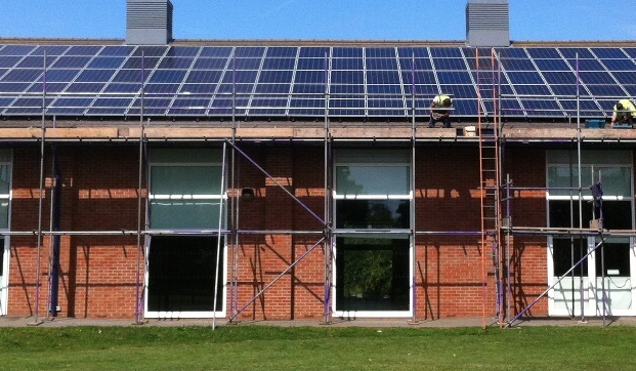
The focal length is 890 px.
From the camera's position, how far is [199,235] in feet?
55.8

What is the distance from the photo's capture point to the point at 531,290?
17.1m

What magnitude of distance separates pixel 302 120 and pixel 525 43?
27.0ft

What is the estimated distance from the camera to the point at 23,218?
17.3 metres

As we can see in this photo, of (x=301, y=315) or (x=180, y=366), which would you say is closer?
(x=180, y=366)

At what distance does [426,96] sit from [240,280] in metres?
5.32

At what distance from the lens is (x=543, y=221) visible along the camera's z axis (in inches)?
680

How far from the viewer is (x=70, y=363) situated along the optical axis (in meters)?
12.2

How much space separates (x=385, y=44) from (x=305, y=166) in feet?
22.2

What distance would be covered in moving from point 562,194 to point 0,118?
439 inches

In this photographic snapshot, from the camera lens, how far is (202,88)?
740 inches

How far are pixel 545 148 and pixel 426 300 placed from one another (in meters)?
3.77

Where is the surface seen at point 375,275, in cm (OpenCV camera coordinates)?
(111, 174, 1730)

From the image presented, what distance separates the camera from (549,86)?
62.0 feet

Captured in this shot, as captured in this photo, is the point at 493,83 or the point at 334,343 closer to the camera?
the point at 334,343

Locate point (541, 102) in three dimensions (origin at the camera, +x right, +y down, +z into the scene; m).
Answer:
(4.47, -1.65, 17.91)

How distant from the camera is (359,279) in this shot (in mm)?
17276

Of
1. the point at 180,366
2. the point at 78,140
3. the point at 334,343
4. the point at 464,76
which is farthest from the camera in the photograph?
the point at 464,76

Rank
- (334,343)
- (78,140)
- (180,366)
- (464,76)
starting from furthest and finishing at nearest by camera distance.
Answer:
(464,76) > (78,140) > (334,343) > (180,366)

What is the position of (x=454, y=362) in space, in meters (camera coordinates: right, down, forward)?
(1.85, 2.40, 12.11)

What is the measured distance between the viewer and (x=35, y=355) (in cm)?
1313

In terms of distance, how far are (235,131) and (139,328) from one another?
3921mm
